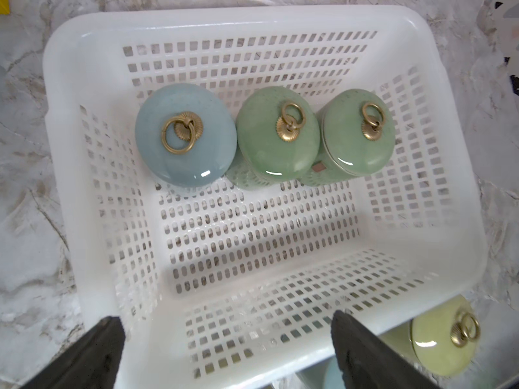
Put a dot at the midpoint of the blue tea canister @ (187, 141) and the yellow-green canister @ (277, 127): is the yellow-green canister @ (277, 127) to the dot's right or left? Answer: right
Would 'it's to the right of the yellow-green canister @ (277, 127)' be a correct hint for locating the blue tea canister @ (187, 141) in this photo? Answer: no
